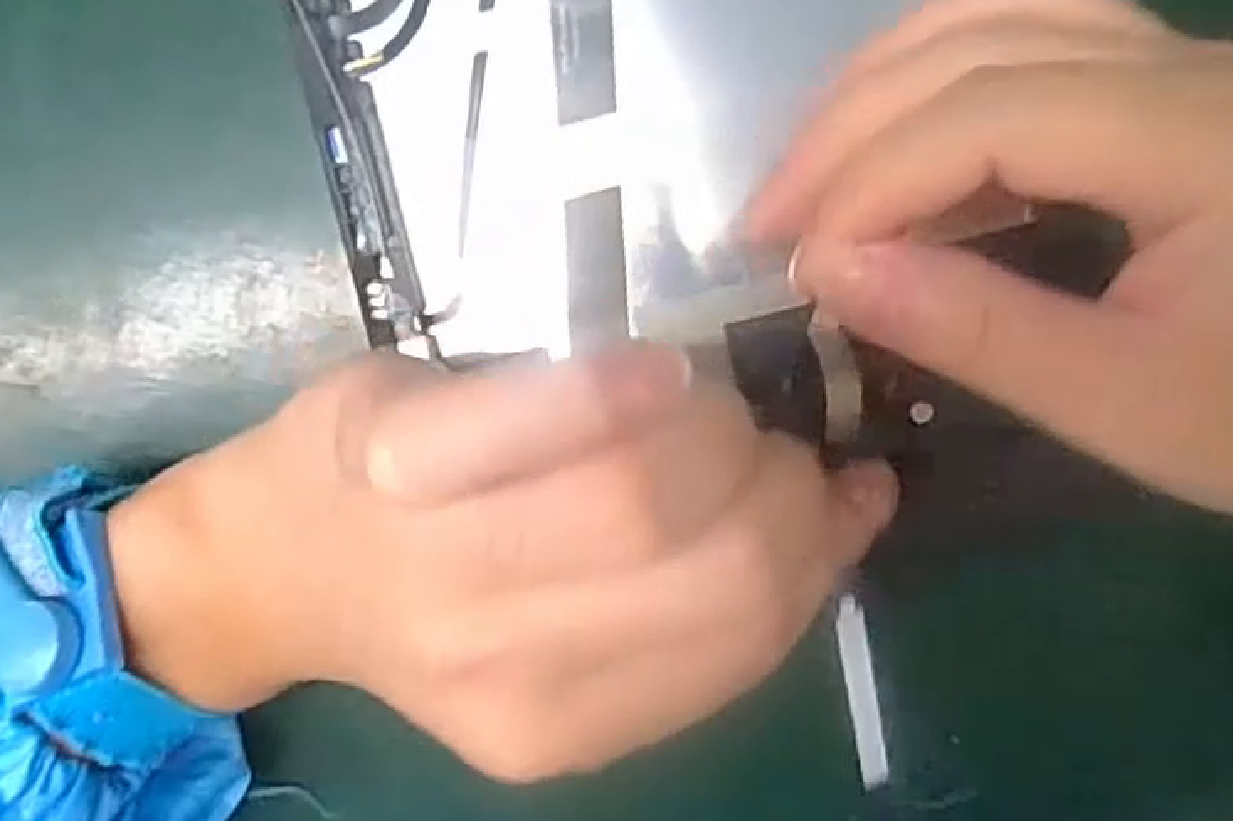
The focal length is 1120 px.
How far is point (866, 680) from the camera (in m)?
0.219
